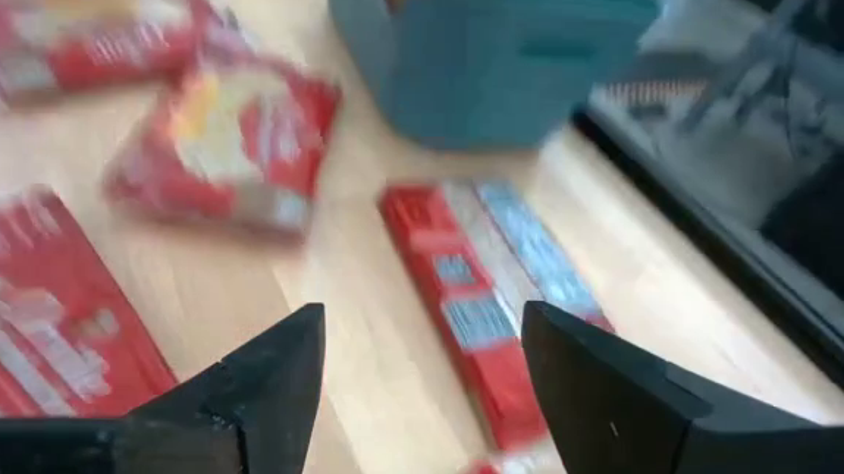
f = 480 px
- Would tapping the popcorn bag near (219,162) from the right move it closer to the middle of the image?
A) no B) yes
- A
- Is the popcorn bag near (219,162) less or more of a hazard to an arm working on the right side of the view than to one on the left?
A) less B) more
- A
